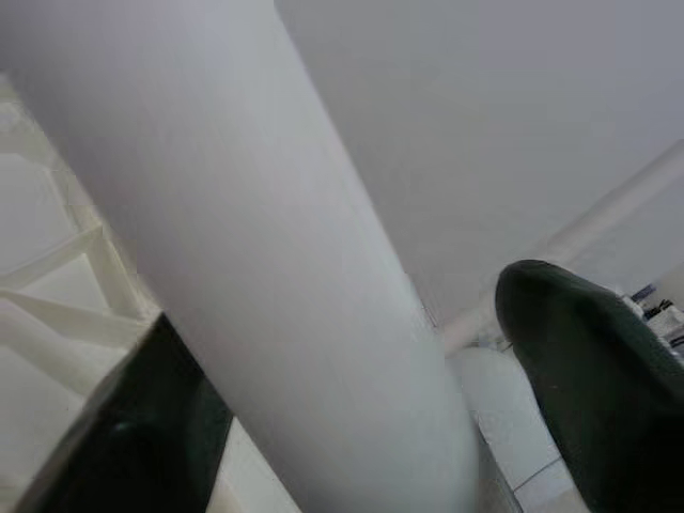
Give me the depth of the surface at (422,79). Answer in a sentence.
The estimated depth of the surface at (422,79) from the camera is 539 mm.
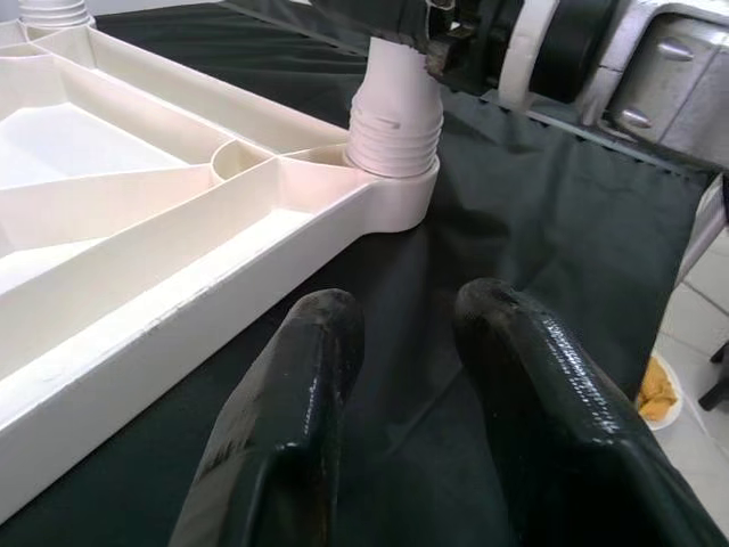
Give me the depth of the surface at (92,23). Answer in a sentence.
The estimated depth of the surface at (92,23) from the camera is 391 mm.
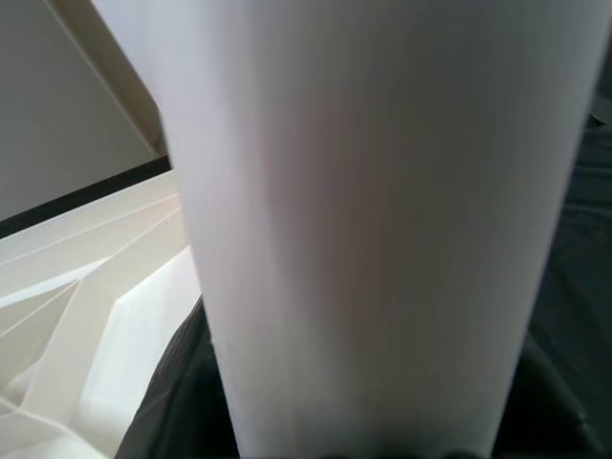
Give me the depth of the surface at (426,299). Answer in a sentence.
The estimated depth of the surface at (426,299) from the camera is 51 mm.
